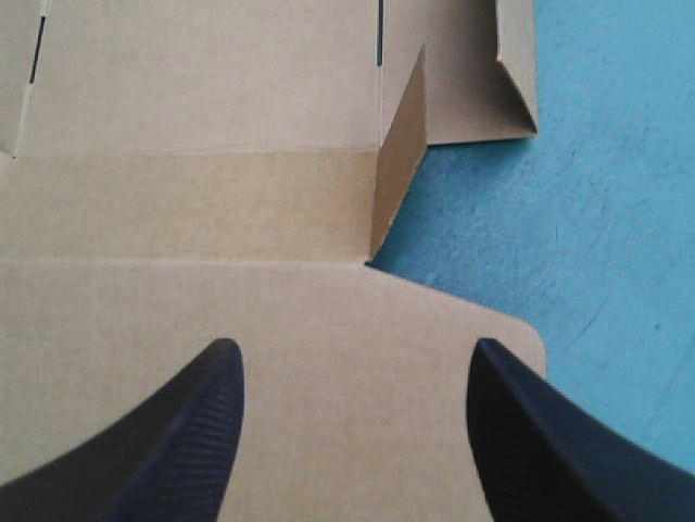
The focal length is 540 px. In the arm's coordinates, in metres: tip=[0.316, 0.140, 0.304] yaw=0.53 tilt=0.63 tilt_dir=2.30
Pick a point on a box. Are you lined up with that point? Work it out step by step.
Box: at (196, 207)
Spot straight below the gripper: (393, 377)
Gap right in the image ≈ -0.133 m
Gap up in the image ≈ 0.107 m
Image right, in the arm's axes = (cos(yaw), sin(yaw)) = (cos(0.53), sin(0.53)) = (0.863, 0.506)
Image up, in the arm's axes = (-sin(yaw), cos(yaw)) = (-0.506, 0.863)
Move = gap right × image right + gap up × image up = -0.133 × (0.863, 0.506) + 0.107 × (-0.506, 0.863) = (-0.169, 0.025) m
Target = tip + move = (0.316, 0.140) + (-0.169, 0.025) = (0.147, 0.165) m
Length of the move = √((-0.169)² + 0.025²) = 0.171 m
Lined up (within 0.02 m)? 0.171 ≥ 0.02, so no
